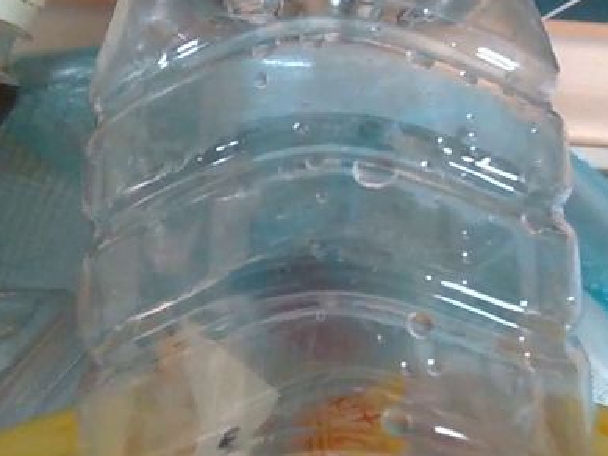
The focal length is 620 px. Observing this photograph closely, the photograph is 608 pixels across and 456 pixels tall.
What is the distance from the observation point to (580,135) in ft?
1.500

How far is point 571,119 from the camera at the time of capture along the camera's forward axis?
449mm

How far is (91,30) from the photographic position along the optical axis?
408 mm

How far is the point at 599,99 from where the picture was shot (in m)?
0.424

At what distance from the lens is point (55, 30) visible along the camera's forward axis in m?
0.412

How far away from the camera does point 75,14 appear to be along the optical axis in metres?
0.398
